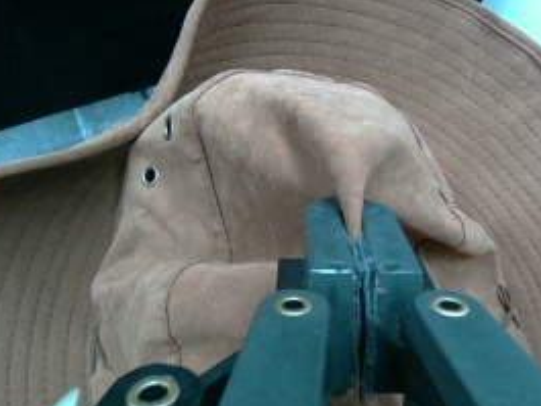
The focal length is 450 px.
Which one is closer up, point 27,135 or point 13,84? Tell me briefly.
From the camera's viewpoint, the closer of point 27,135 and point 13,84 is point 13,84.
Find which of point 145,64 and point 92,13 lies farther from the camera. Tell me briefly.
As for point 145,64 and point 92,13, the farther away is point 145,64.
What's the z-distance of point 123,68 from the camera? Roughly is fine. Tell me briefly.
Point 123,68 is at a depth of 4 ft.
